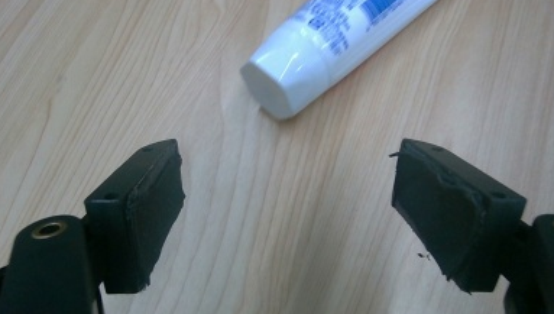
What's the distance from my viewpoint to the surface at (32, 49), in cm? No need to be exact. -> 21 cm.
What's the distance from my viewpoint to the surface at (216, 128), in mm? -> Around 177 mm.
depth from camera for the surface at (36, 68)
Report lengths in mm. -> Maybe 206 mm.
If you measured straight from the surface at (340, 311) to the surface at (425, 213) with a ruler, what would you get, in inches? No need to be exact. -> Looks like 3 in.
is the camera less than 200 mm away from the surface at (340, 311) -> yep
